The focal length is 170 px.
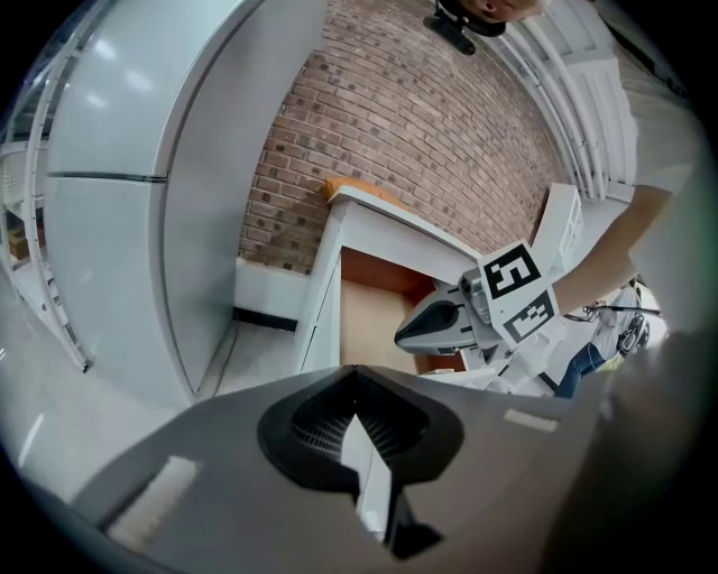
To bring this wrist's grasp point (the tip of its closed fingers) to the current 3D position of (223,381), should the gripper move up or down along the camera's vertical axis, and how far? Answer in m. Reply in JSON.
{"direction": "down", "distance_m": 0.368}

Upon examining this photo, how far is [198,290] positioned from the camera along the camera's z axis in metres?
0.383

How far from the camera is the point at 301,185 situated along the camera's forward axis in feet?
2.238

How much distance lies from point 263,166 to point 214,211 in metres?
0.393

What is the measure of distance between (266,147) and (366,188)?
1.603ft

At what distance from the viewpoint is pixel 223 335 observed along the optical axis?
71.2cm

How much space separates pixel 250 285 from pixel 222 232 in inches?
14.87

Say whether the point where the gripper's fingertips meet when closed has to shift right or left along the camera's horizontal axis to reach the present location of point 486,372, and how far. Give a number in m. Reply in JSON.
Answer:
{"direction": "right", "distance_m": 0.219}

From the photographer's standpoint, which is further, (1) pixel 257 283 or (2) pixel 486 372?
(1) pixel 257 283

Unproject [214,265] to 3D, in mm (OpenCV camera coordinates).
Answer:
(-473, -69, 474)

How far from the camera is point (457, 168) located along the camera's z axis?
0.791 metres

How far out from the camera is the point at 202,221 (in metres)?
0.323

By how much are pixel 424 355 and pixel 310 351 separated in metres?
0.289

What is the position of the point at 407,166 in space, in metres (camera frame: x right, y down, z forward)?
(0.268, -0.610, 0.741)

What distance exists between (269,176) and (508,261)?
0.861 meters

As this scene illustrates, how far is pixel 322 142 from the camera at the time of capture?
2.023ft

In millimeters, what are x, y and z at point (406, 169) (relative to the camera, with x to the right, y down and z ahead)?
(262, -594, 748)

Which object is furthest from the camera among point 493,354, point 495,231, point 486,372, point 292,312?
point 495,231

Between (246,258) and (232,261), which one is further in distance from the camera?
(246,258)

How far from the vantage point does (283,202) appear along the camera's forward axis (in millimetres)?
696

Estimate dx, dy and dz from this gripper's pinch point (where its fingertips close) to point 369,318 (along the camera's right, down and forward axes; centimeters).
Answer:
(2.7, 2.8, 29.8)

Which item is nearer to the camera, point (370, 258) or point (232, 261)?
point (370, 258)

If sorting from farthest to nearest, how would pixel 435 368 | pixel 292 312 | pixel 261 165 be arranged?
pixel 292 312
pixel 261 165
pixel 435 368

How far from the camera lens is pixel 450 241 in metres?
0.281

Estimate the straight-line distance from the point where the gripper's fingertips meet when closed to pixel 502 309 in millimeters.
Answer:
129

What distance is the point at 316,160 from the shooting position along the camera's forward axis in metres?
0.649

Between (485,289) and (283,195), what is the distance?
817 mm
